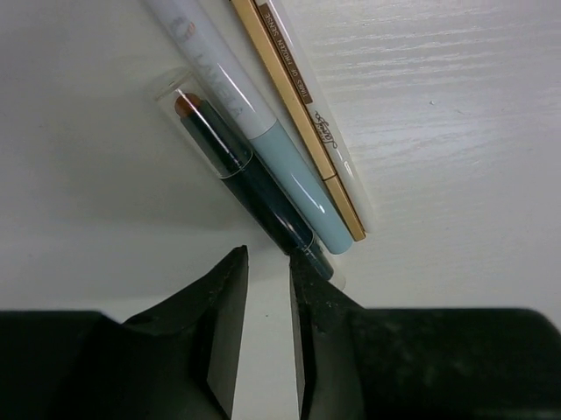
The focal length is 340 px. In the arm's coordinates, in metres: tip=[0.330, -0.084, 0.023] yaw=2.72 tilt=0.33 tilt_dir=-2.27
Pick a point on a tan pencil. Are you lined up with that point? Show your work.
Tan pencil: at (298, 115)
Spot straight below the gripper: (266, 231)
Gap right in the image ≈ 0.013 m
Gap up in the image ≈ 0.057 m
Image right, in the arm's axes = (cos(yaw), sin(yaw)) = (cos(2.72), sin(2.72)) = (-0.912, 0.409)
Image up, in the arm's axes = (-sin(yaw), cos(yaw)) = (-0.409, -0.912)
Move = gap right × image right + gap up × image up = 0.013 × (-0.912, 0.409) + 0.057 × (-0.409, -0.912) = (-0.035, -0.047) m
Target = tip + move = (0.330, -0.084) + (-0.035, -0.047) = (0.295, -0.131) m
Length of the move = √((-0.035)² + (-0.047)²) = 0.059 m
Lined up (within 0.02 m)? 0.059 ≥ 0.02, so no
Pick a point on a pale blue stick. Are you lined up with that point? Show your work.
Pale blue stick: at (298, 184)
Spot straight below the gripper: (266, 231)
Gap right in the image ≈ 0.012 m
Gap up in the image ≈ 0.031 m
Image right, in the arm's axes = (cos(yaw), sin(yaw)) = (cos(2.72), sin(2.72)) = (-0.912, 0.409)
Image up, in the arm's axes = (-sin(yaw), cos(yaw)) = (-0.409, -0.912)
Move = gap right × image right + gap up × image up = 0.012 × (-0.912, 0.409) + 0.031 × (-0.409, -0.912) = (-0.024, -0.023) m
Target = tip + move = (0.330, -0.084) + (-0.024, -0.023) = (0.306, -0.107) m
Length of the move = √((-0.024)² + (-0.023)²) = 0.033 m
Lined up (within 0.02 m)? 0.033 ≥ 0.02, so no
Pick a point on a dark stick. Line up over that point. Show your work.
Dark stick: at (237, 171)
Spot straight below the gripper: (266, 231)
Gap right in the image ≈ -0.010 m
Gap up in the image ≈ 0.039 m
Image right, in the arm's axes = (cos(yaw), sin(yaw)) = (cos(2.72), sin(2.72)) = (-0.912, 0.409)
Image up, in the arm's axes = (-sin(yaw), cos(yaw)) = (-0.409, -0.912)
Move = gap right × image right + gap up × image up = -0.010 × (-0.912, 0.409) + 0.039 × (-0.409, -0.912) = (-0.007, -0.040) m
Target = tip + move = (0.330, -0.084) + (-0.007, -0.040) = (0.323, -0.124) m
Length of the move = √((-0.007)² + (-0.040)²) = 0.041 m
Lined up before moving (within 0.02 m)? 0.041 ≥ 0.02, so no
